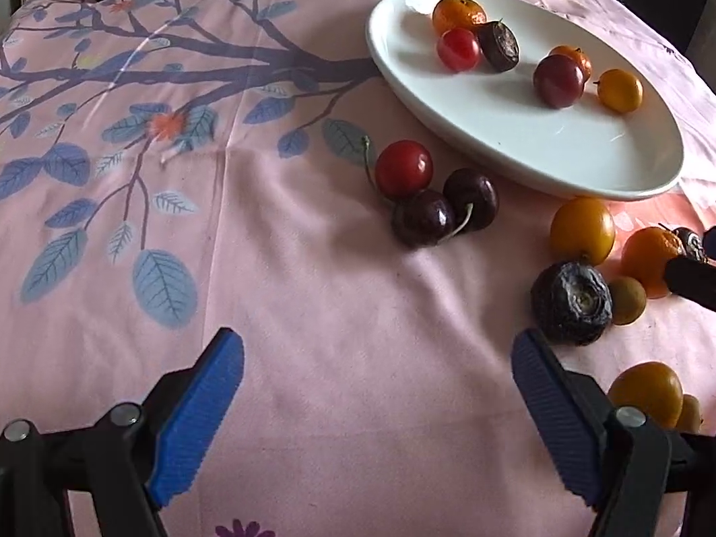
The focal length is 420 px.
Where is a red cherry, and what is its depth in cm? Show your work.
Pixel: (403, 166)
Edge pixels: (374, 183), (430, 155)
Span in the image = √((430 - 374)² + (183 - 155)²) = 63 px
True span ≈ 3.1 cm
Depth = focal length · true span / span in the image = 420 · 3.1 / 63 = 20.7 cm
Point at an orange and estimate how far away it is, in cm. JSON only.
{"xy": [583, 227], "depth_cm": 18.2}
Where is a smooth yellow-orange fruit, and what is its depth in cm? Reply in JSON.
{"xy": [651, 388], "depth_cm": 13.4}
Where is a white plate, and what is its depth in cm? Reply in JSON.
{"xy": [583, 147], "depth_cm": 25.9}
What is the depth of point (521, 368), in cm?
11.0
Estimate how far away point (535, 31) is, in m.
0.34
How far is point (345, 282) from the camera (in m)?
0.18
